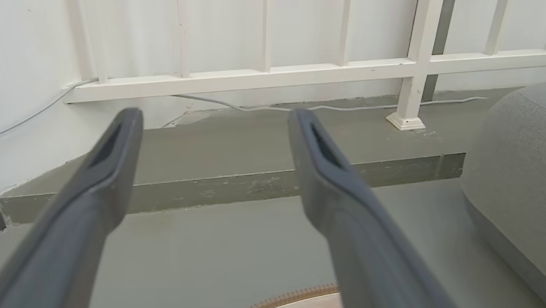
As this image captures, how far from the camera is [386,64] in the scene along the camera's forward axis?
926 mm

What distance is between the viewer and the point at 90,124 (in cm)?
83.4

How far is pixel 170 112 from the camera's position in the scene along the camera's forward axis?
1.014 meters

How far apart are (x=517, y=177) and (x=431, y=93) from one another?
1.912ft

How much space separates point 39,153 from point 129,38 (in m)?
0.346

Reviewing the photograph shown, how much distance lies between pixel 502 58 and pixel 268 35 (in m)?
0.599

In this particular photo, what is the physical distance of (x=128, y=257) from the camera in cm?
70.4

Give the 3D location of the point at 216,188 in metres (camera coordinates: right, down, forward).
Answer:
(-0.125, 0.076, 0.822)

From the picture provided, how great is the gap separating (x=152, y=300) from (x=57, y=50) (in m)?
0.524

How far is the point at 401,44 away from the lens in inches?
45.93

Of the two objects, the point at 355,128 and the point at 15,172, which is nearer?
the point at 15,172

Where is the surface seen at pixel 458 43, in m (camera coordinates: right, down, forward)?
(0.544, -0.330, 1.159)

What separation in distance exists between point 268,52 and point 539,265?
0.593m

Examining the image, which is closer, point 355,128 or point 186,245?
point 186,245

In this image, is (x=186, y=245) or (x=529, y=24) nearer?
(x=186, y=245)

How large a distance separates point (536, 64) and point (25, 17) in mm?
1208

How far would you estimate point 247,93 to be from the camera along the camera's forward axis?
3.502ft

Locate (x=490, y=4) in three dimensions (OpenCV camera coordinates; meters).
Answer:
(0.608, -0.420, 1.093)

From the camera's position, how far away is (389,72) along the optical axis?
93.6 cm

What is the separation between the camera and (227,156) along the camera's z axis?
0.886 meters

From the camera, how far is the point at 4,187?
2.280 feet
